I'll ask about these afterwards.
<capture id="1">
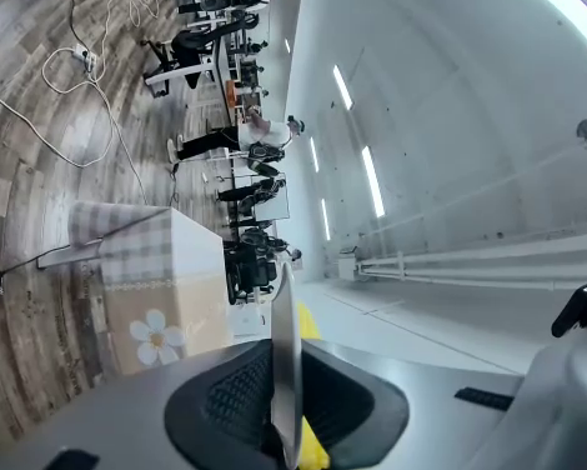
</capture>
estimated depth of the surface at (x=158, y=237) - 0.5 meters
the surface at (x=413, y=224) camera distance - 3.0 meters
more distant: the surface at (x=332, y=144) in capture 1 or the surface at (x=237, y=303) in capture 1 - The surface at (x=332, y=144) in capture 1
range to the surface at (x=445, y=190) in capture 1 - 2.4 meters
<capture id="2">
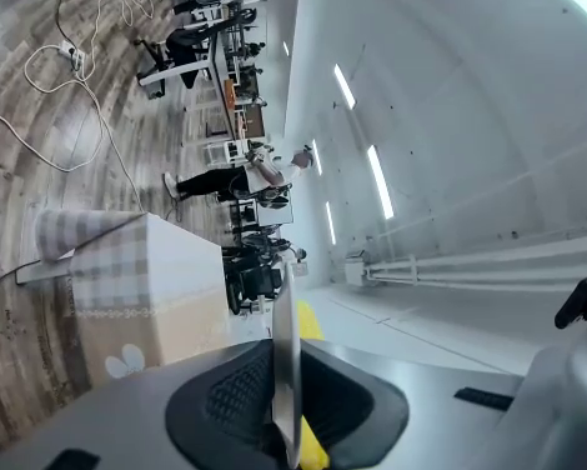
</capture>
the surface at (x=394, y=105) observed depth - 3.0 meters
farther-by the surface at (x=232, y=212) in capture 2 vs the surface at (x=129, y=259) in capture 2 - 5.1 meters
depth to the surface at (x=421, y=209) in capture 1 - 2.8 meters
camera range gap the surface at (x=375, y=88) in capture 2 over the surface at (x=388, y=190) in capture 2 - 0.7 meters
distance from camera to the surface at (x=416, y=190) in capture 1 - 2.9 meters
